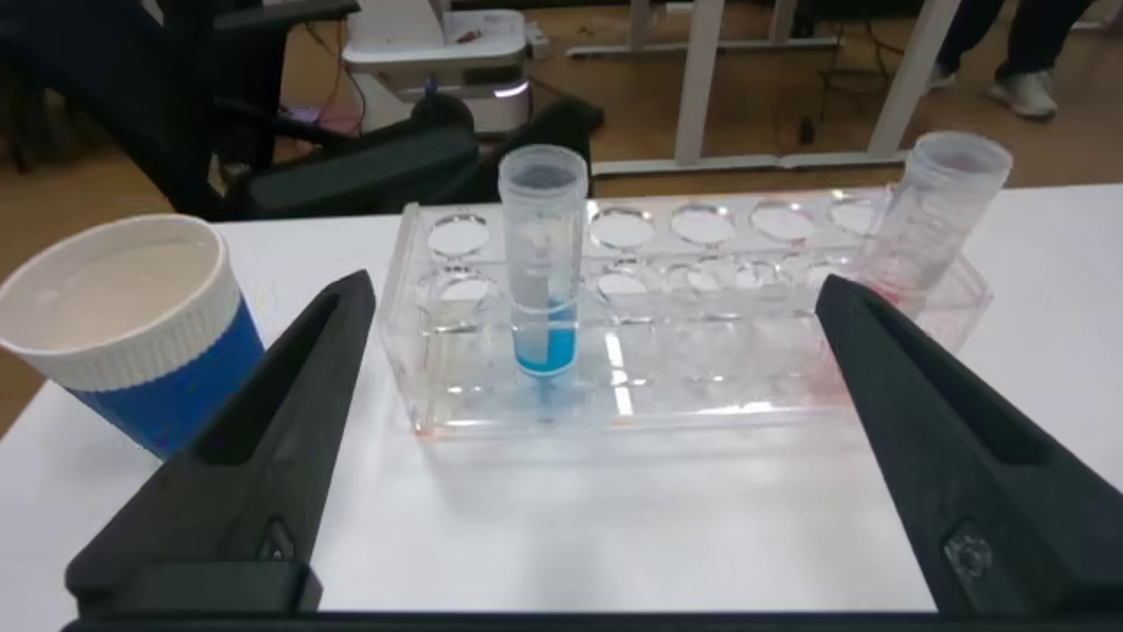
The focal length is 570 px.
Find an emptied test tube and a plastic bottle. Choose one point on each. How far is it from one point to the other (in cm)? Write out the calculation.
Emptied test tube: pixel (544, 172), depth ≈ 19.4 cm
Plastic bottle: pixel (957, 167), depth ≈ 19.5 cm
Gap in the image plane ≈ 14.3 cm
Depth gap = 19.5 − 19.4 = 0.1 cm
Total distance = √(gap in the image plane² + depth gap²) = √(14.3² + 0.1²) = 14.3 cm
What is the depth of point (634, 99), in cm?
210.0
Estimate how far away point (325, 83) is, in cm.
227.5
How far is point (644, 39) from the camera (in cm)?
238.5
